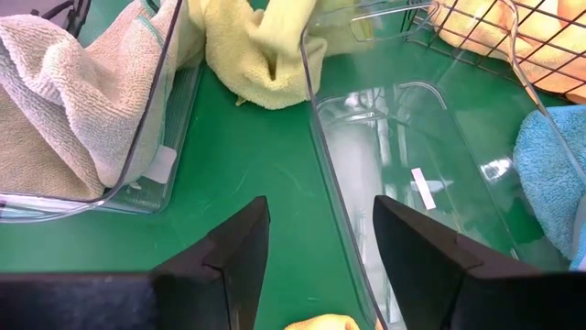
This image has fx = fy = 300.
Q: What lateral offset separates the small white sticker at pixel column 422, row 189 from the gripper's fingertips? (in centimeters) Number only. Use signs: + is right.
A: 11.5
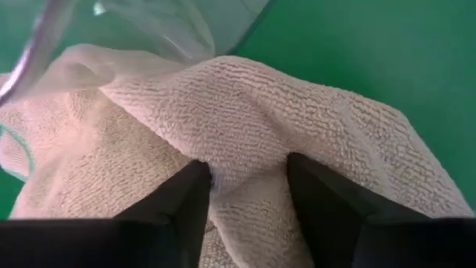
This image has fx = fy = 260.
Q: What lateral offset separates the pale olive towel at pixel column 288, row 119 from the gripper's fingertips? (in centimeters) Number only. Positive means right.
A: 1.5
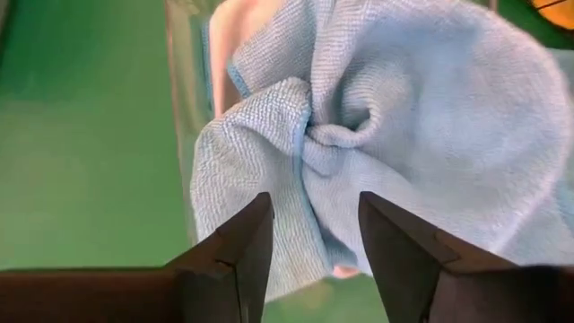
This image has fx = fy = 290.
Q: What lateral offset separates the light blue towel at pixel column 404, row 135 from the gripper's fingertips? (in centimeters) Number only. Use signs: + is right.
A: 5.4
